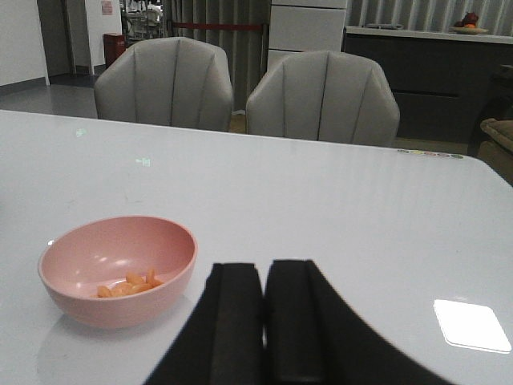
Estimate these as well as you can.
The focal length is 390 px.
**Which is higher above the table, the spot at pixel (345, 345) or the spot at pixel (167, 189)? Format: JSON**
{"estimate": "spot at pixel (345, 345)"}

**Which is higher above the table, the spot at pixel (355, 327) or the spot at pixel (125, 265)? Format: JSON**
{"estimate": "spot at pixel (355, 327)"}

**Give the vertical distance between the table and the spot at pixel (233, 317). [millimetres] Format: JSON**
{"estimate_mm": 201}

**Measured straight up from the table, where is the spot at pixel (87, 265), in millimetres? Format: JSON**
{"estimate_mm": 30}

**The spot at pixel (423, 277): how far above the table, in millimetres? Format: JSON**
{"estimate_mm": 0}

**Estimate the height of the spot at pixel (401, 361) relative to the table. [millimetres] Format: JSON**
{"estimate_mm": 209}

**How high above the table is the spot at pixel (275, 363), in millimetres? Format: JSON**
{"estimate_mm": 200}

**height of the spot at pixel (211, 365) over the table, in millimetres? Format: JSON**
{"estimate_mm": 204}

